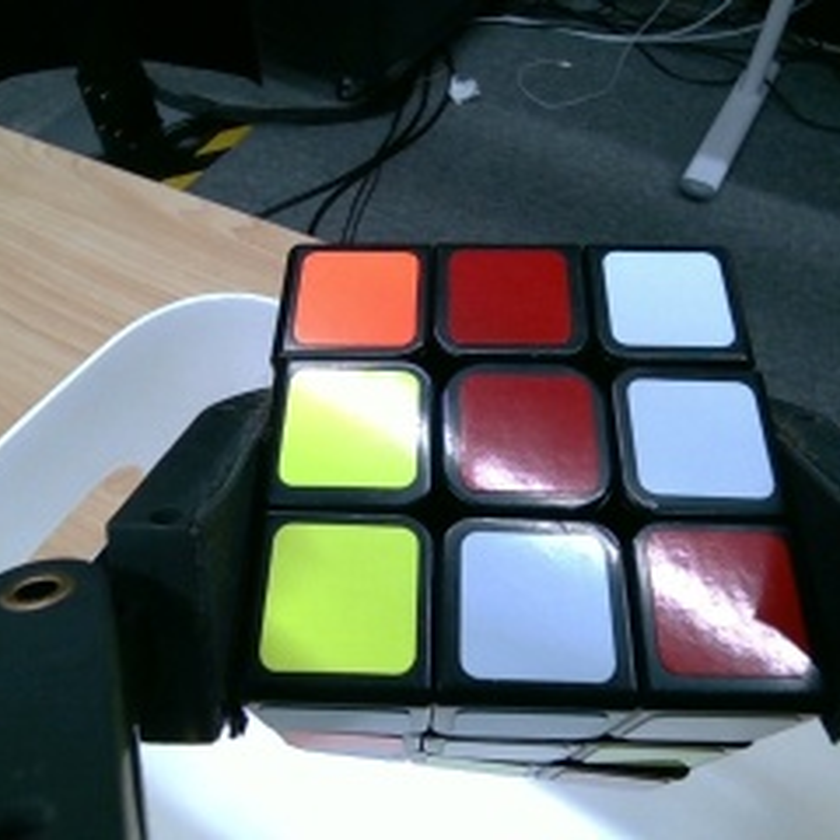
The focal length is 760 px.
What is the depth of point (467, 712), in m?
0.077
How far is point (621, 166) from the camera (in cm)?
147.7
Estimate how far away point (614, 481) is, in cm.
8.8
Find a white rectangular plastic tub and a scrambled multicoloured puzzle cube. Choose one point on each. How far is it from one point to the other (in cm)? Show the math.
White rectangular plastic tub: pixel (246, 789), depth ≈ 27.5 cm
Scrambled multicoloured puzzle cube: pixel (530, 617), depth ≈ 7.9 cm
Gap in the image plane ≈ 13.9 cm
Depth gap = 27.5 − 7.9 = 19.6 cm
Total distance = √(gap in the image plane² + depth gap²) = √(13.9² + 19.6²) = 24.0 cm
